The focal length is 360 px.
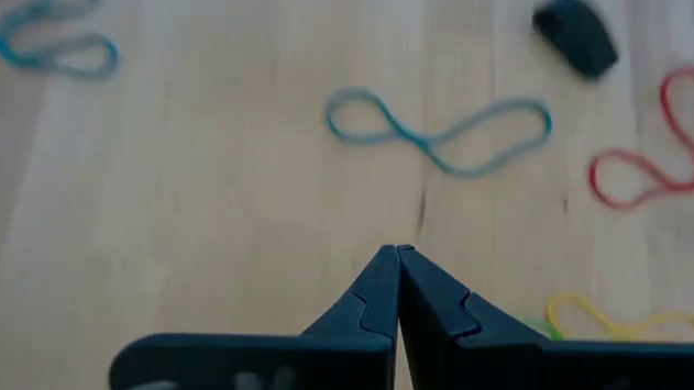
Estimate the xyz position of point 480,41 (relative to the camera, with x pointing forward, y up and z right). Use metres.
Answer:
(0.238, 0.103, 0.089)

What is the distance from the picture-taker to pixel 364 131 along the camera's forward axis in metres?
0.221

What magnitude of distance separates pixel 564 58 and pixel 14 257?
1.165 feet

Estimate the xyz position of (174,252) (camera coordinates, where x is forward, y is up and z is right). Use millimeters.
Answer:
(201, -32, -97)

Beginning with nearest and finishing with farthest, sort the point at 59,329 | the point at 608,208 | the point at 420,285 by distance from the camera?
the point at 420,285
the point at 59,329
the point at 608,208

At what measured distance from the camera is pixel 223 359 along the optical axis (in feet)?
0.116

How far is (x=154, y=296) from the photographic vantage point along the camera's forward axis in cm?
19.5

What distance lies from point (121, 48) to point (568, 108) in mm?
290

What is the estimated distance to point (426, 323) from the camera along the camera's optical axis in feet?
0.234

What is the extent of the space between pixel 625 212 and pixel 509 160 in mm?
77

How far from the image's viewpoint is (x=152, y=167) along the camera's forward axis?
0.212 meters

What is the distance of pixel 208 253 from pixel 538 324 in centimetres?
19.1

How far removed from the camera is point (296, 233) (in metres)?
0.205

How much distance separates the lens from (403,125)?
22.2cm

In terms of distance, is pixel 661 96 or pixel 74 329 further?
pixel 661 96

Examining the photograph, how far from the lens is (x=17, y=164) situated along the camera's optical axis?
0.691 feet

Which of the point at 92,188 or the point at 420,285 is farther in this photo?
the point at 92,188

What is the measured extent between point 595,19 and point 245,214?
248 millimetres

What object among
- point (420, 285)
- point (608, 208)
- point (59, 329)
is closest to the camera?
point (420, 285)

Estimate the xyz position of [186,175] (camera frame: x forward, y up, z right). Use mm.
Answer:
(212, 12, -95)

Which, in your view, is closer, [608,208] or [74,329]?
[74,329]

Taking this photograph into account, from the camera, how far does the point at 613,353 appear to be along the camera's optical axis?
1.30 inches
